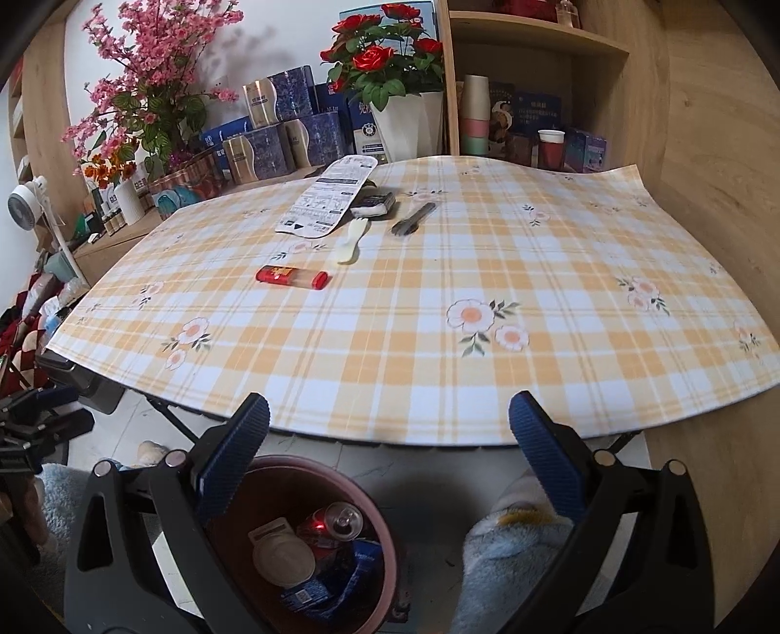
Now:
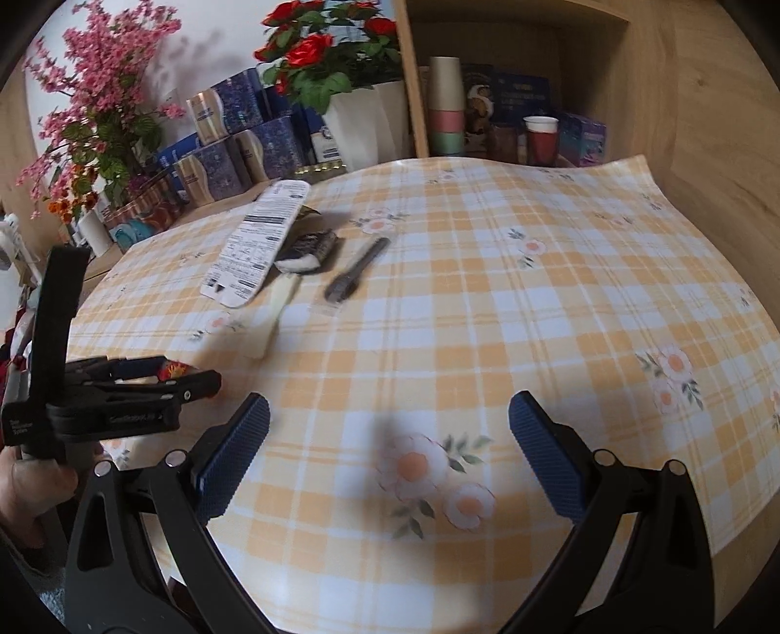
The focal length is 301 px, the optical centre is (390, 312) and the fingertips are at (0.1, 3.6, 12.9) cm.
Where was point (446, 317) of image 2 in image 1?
[482, 245]
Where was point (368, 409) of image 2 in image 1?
[436, 287]
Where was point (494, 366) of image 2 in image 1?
[516, 270]
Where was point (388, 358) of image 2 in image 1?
[446, 263]
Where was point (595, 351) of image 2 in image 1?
[584, 270]
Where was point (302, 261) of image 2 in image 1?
[375, 209]
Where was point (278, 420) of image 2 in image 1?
[368, 295]
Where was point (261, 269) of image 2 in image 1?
[338, 214]
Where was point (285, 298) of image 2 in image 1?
[361, 231]
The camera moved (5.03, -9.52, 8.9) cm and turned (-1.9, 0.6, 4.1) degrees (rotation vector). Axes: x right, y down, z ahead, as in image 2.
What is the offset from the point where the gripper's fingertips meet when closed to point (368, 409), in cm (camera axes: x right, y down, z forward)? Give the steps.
Same point in image 1: (436, 287)
Lens distortion: small
Corrected for the turn = (436, 287) rotated by (1.9, -0.6, -4.1) degrees = (431, 274)
Disparity in y = 274 - 409 = -135 px
Pixels from centre = 274 - 312 = -38 px
Depth = (focal length * move down - pixels from centre * move ahead) / disparity = (301 * (-9.52) - (-38) * 8.9) / (-135) = (-2865.52 - (-338.2)) / (-135) = -2527.32 / (-135) = 18.7 cm
Right of the camera: about -1.4 cm
Down from the camera: about 6.3 cm
From the fingertips = (right, down, depth) - fingertips = (-1.4, 6.3, 18.7) - (0.1, 3.6, 12.9) = (-1.5, 2.7, 5.8) cm
Between the fingers? no
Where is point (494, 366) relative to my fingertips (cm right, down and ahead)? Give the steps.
Same point in image 1: (516, 270)
Lens distortion: too large to triangulate
Depth by eye: about 18.8 cm
Right of the camera: about 6.8 cm
Down from the camera: about 3.5 cm
From the fingertips = (right, down, depth) - fingertips = (6.8, 3.5, 18.8) - (0.1, 3.6, 12.9) = (6.7, -0.1, 5.9) cm
Between the fingers? no
